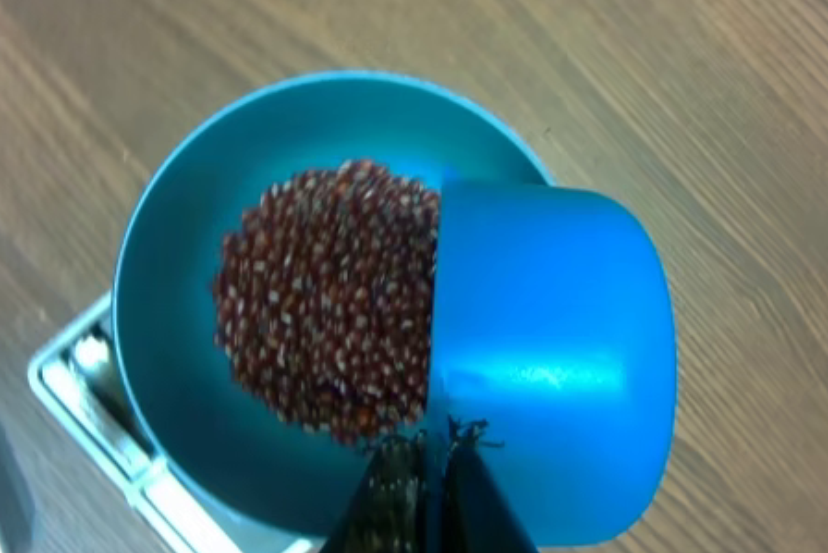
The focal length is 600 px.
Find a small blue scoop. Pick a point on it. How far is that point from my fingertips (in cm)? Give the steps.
Where the fingertips would meet: pixel (443, 469), depth ≈ 9.5 cm
Small blue scoop: pixel (553, 326), depth ≈ 10.4 cm
Forward = object depth - fingertip depth = 10.4 - 9.5 = 0.9 cm
Right of the fingertips ≈ 1.9 cm
Down from the fingertips ≈ -2.1 cm
Straight-line distance = sqrt(forward^2 + right^2 + down^2) = sqrt(0.9^2 + 1.9^2 + (-2.1)^2) = 3.0 cm
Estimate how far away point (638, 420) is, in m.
0.10
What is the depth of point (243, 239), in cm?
25.9
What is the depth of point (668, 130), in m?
0.34
